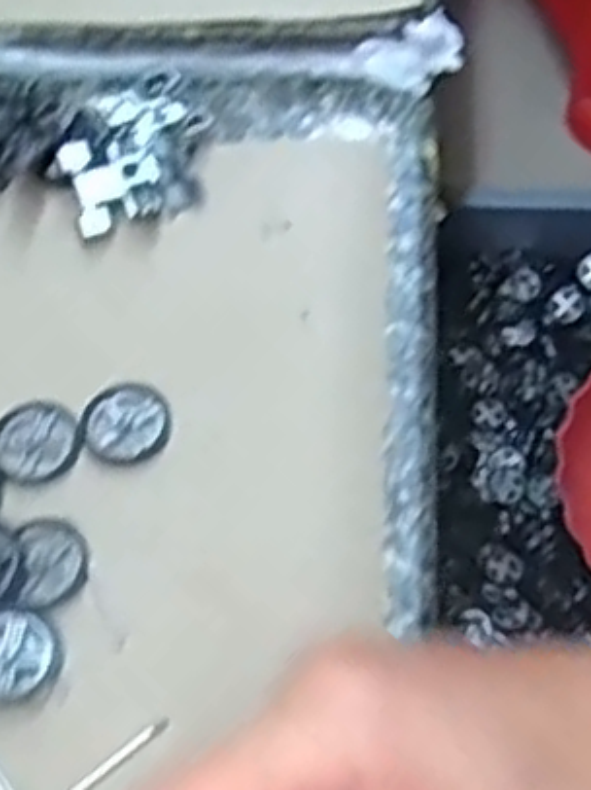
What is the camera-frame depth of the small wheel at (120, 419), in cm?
38.4
